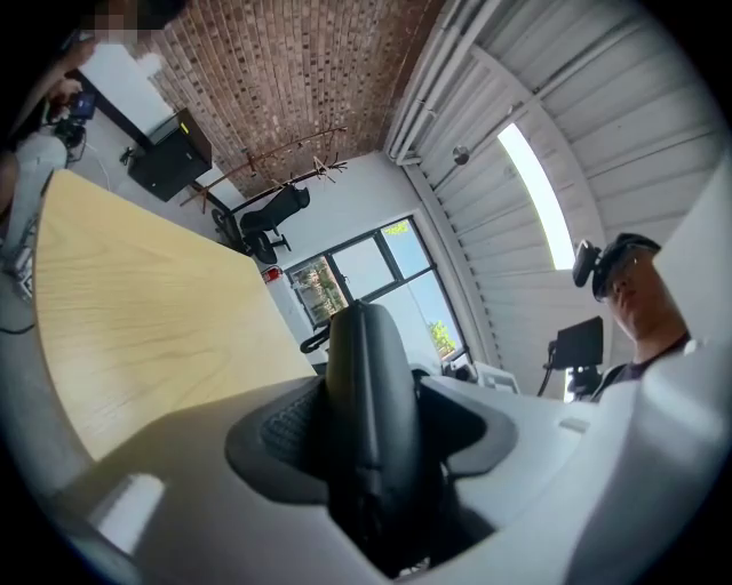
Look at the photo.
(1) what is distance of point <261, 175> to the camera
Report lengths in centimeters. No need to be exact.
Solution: It's roughly 164 centimeters from the lens.
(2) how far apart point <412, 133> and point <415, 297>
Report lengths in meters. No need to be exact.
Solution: Estimated: 2.19 meters.
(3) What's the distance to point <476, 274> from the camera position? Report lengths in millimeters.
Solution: Looks like 2294 millimeters.
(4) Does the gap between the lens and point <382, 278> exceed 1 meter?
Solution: yes
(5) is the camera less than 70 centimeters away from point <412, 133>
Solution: no
